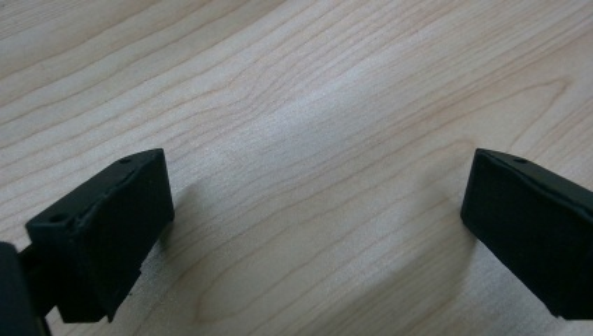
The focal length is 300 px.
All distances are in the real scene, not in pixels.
1. Based on this photo, what's the distance between the spot at (234, 34) and the spot at (133, 231)?
The distance from the spot at (234, 34) to the spot at (133, 231) is 0.089 meters.
2. Quick check: how far is the spot at (371, 51) from the spot at (315, 206)?
The direct distance between the spot at (371, 51) and the spot at (315, 206) works out to 0.068 meters.
3. Distance of the spot at (371, 51) from the lens?
Looking through the camera, the spot at (371, 51) is about 0.121 meters away.
4. Camera distance of the spot at (97, 18)?
The depth of the spot at (97, 18) is 0.125 meters.
5. Which is farther out, the spot at (133, 231) or the spot at (148, 265)?
Ranking the spot at (133, 231) and the spot at (148, 265) by depth, the farther comes out as the spot at (148, 265).
6. So how far away from us is the spot at (315, 206) in this picture?
From the lens, the spot at (315, 206) is about 0.100 meters away.
